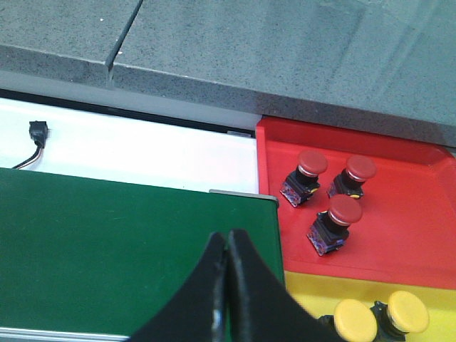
In reality, the red button at pixel (311, 160) is 4 centimeters wide.
Comparing how far the red tray at pixel (401, 242) and the yellow button at pixel (355, 323) are from the camera, the farther is the red tray.
Relative to the camera, the yellow tray at pixel (317, 292) sits at a depth of 39 centimeters.
